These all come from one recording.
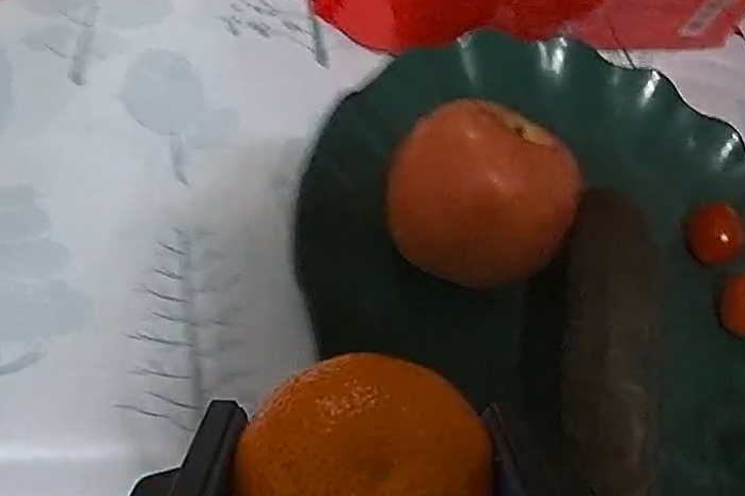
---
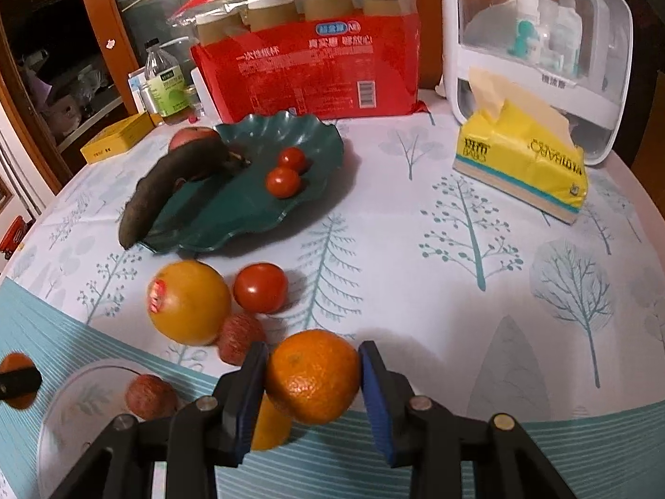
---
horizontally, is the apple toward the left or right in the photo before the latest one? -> right
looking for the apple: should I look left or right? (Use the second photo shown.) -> left
